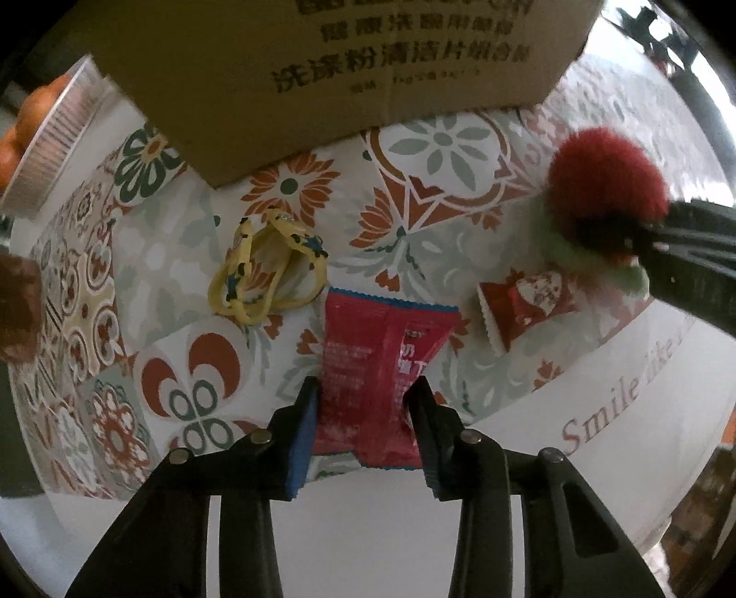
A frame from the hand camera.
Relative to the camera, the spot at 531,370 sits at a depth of 5.0 in.
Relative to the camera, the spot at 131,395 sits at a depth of 5.1 in.
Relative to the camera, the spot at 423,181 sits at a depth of 5.4 in.
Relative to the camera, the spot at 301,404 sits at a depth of 3.8 in.
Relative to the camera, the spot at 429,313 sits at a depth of 4.5 in.
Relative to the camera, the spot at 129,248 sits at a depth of 5.4 in.
